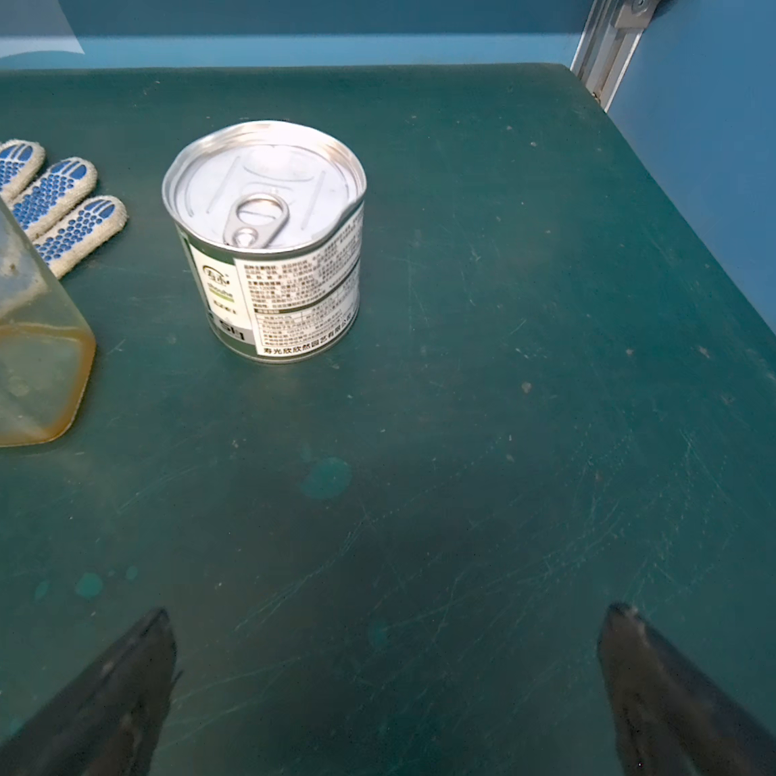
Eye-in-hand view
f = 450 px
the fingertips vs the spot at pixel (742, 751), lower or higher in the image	higher
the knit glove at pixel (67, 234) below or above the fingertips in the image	above
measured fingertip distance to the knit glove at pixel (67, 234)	242 millimeters
